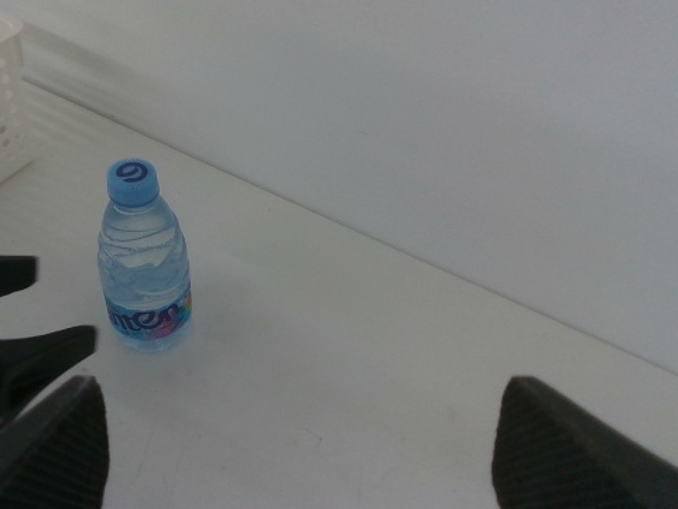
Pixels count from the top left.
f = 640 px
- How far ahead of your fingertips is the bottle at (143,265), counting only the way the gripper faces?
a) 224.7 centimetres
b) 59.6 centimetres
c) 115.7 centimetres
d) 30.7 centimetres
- d
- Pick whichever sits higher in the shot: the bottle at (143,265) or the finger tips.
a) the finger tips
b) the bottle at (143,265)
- b
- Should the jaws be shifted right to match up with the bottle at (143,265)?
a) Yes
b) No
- b
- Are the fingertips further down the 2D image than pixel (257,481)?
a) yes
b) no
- b
